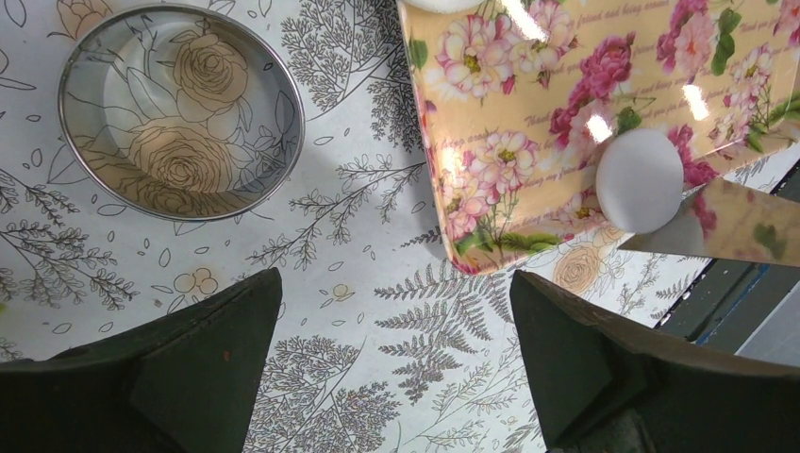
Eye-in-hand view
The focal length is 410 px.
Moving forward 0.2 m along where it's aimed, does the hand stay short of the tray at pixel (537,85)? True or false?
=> false
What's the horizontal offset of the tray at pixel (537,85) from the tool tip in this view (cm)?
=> Maybe 7.1 cm right.
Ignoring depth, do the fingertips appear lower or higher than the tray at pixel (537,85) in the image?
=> In the image, the fingertips appear lower than the tray at pixel (537,85).
